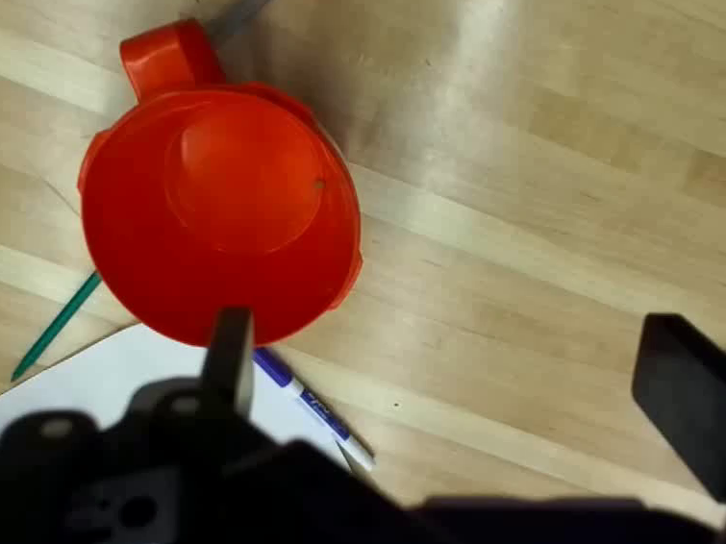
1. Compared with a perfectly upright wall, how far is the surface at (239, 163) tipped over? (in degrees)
86
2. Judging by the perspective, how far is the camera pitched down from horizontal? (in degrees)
65
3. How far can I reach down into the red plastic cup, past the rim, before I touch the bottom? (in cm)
7.9
